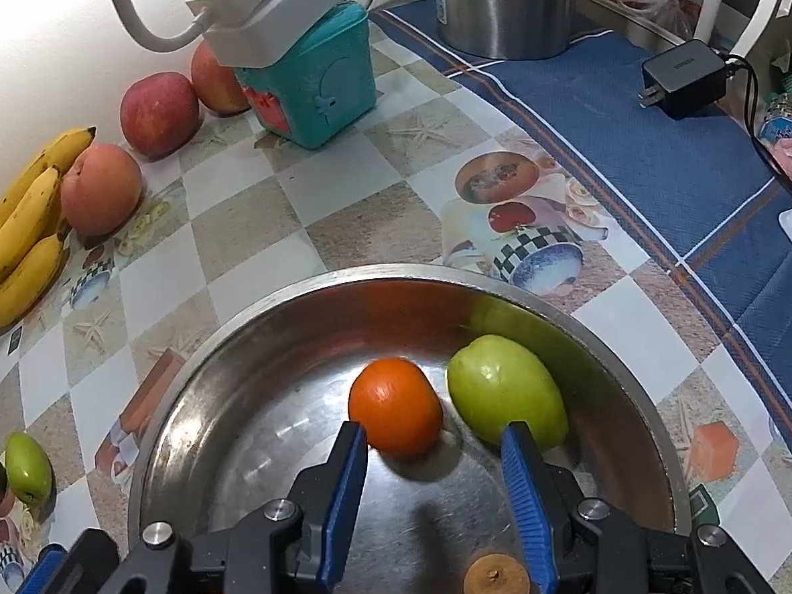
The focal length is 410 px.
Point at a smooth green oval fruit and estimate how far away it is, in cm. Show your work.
Location: (497, 382)
Opposite edges: (464, 422), (549, 372)
Size in the image = √((549 − 464)² + (422 − 372)²) = 99 px
Actual size ≈ 3.8 cm
Distance = focal length × actual size ÷ size in the image = 410 × 3.8 ÷ 99 = 15.7 cm
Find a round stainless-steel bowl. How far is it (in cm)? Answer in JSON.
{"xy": [255, 409], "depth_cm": 18.1}
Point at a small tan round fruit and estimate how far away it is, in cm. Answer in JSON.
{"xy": [497, 582], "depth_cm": 13.0}
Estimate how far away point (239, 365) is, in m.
0.173
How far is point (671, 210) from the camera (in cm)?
21.7
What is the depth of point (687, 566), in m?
0.060
